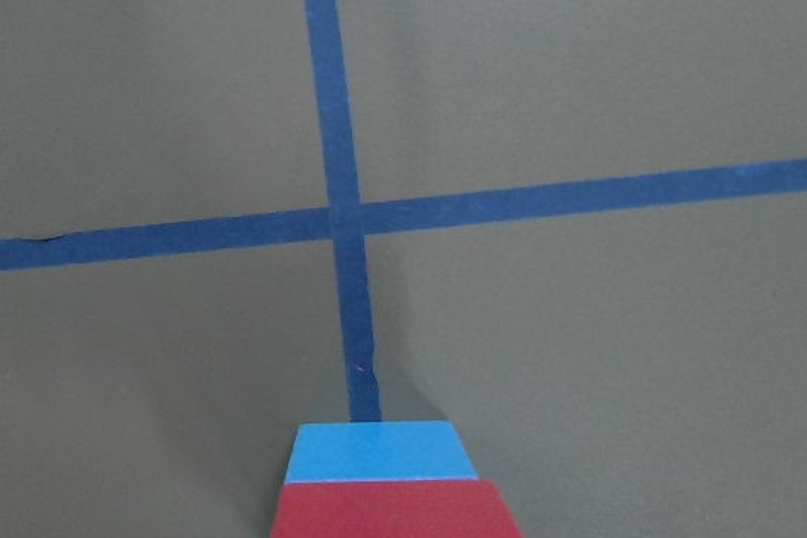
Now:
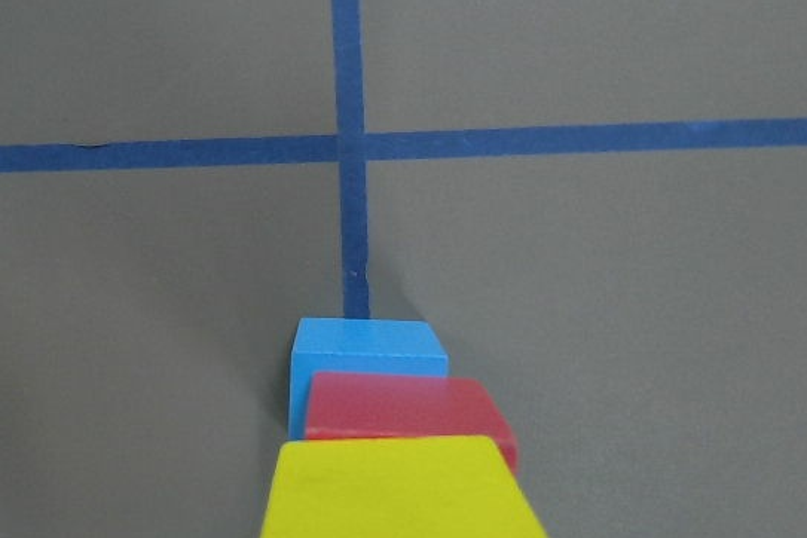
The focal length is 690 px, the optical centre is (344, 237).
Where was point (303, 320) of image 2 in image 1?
[302, 428]
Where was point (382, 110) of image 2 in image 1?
[379, 176]
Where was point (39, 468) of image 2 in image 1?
out of view
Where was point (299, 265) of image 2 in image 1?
[293, 362]
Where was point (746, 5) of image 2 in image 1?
[787, 29]
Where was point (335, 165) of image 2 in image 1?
[328, 243]
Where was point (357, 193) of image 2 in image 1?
[356, 274]
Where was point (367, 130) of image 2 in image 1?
[363, 199]
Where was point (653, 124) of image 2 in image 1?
[693, 170]
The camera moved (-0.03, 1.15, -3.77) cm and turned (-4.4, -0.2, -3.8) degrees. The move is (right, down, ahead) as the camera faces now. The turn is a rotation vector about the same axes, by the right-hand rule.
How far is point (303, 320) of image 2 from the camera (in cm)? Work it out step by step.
Match in image 1: (302, 428)
Lens distortion: small
Without the rotation = (302, 428) rotated by (4.4, 0.2, 3.8) degrees = (295, 369)
Parallax in y = 369 - 320 = 49 px
Pixels from centre = 369 - 237 = 132 px
Depth = (focal length · move down - pixels from centre · move ahead) / parallax = (690 · 1.15 - 132 · (-3.77)) / 49 = (793.5 - (-497.64)) / 49 = 1291.14 / 49 = 26.3 cm
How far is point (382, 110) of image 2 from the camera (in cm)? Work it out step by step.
Match in image 1: (379, 176)
Lens distortion: small
Without the rotation = (379, 176) rotated by (4.4, 0.2, 3.8) degrees = (388, 125)
Parallax in y = 125 - 110 = 15 px
Pixels from centre = 125 - 237 = -112 px
Depth = (focal length · move down - pixels from centre · move ahead) / parallax = (690 · 1.15 - (-112) · (-3.77)) / 15 = (793.5 - 422.24) / 15 = 371.26 / 15 = 24.8 cm
